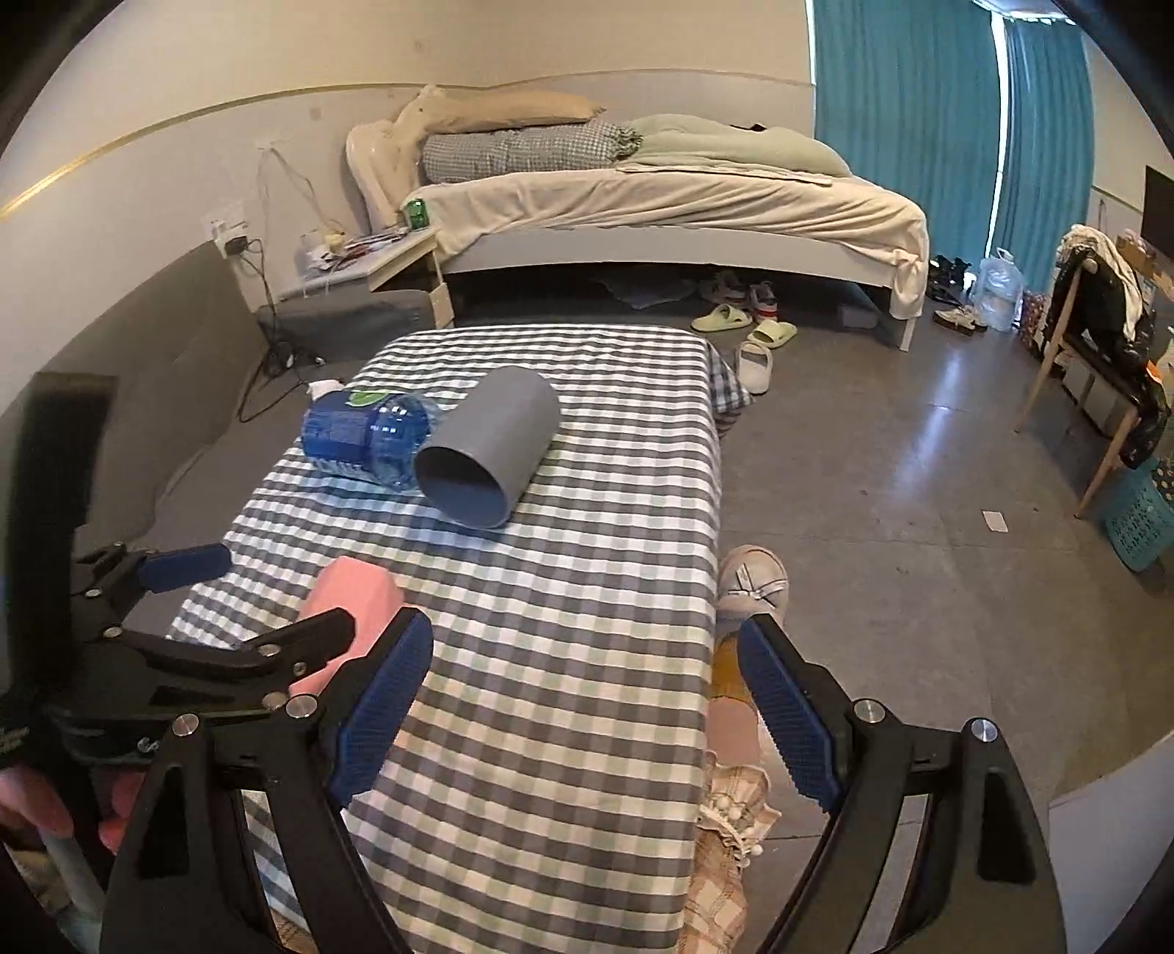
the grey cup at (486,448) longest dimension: 11 cm
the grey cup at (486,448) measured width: 7 cm
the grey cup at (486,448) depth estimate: 26 cm
